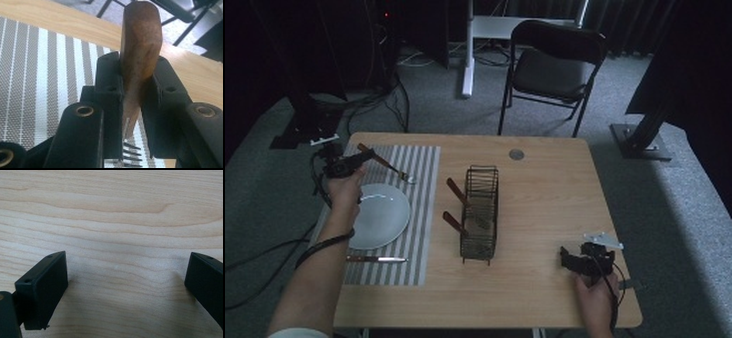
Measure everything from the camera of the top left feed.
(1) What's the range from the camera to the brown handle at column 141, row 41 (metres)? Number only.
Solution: 0.076
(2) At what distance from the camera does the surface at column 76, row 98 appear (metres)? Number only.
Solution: 0.259
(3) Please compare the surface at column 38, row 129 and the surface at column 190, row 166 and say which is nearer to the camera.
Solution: surface at column 190, row 166
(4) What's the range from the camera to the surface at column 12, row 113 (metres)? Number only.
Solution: 0.213
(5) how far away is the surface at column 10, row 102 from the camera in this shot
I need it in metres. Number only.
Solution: 0.217
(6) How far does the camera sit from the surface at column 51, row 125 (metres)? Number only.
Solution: 0.228
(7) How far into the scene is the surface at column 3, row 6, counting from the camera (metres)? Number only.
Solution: 0.270
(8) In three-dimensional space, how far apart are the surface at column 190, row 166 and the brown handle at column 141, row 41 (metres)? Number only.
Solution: 0.039
